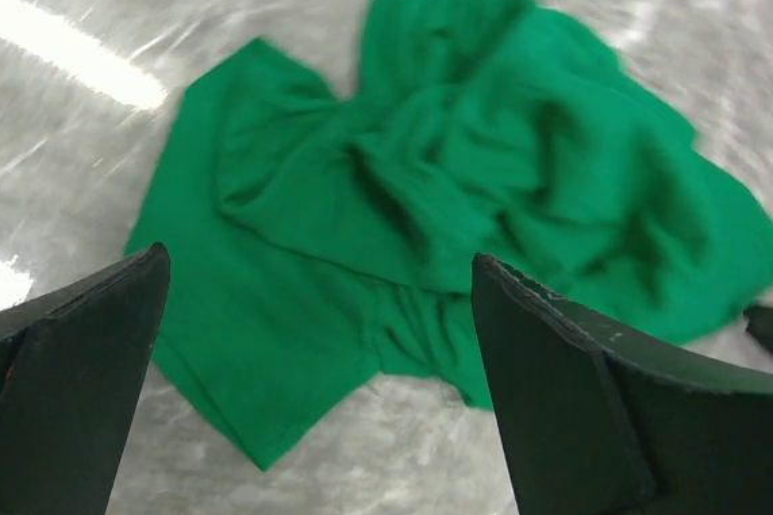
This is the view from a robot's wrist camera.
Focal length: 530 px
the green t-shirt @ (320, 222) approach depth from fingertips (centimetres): 7.2
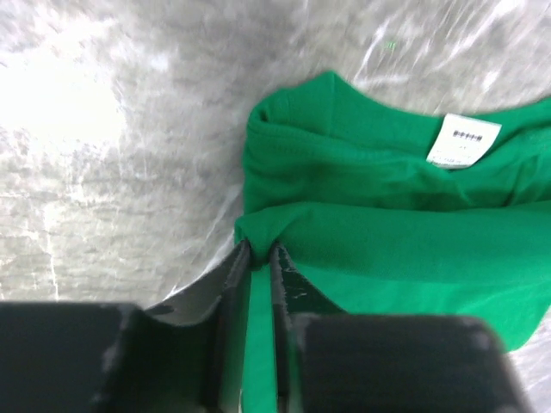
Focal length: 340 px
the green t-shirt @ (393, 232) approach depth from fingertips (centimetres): 1.3
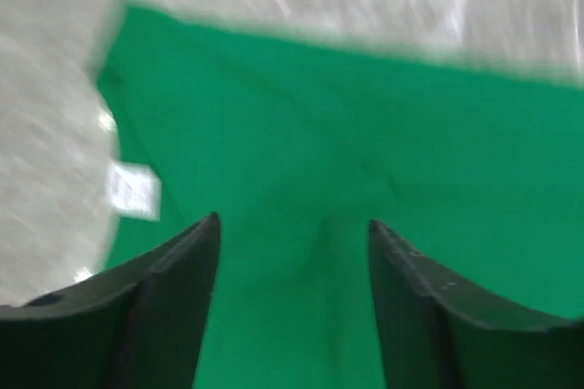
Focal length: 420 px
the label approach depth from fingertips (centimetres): 10.5
